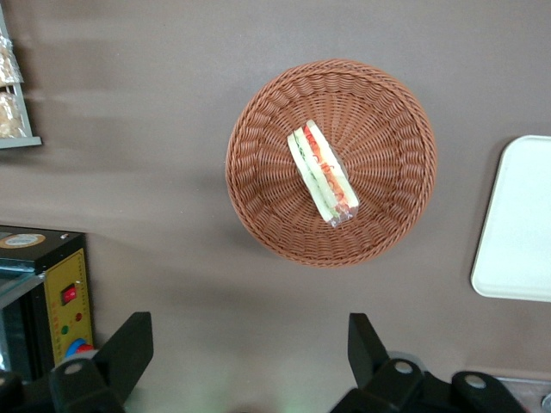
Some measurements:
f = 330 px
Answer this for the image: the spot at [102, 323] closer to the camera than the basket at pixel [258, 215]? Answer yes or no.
No.
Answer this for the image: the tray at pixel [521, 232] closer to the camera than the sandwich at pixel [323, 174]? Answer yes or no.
No.
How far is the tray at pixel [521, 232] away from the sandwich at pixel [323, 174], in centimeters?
About 35.6 centimeters.
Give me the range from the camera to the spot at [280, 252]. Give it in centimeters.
About 50.7 centimeters.
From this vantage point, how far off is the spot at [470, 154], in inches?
About 19.8 inches.
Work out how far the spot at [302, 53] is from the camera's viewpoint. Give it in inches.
About 18.7 inches.
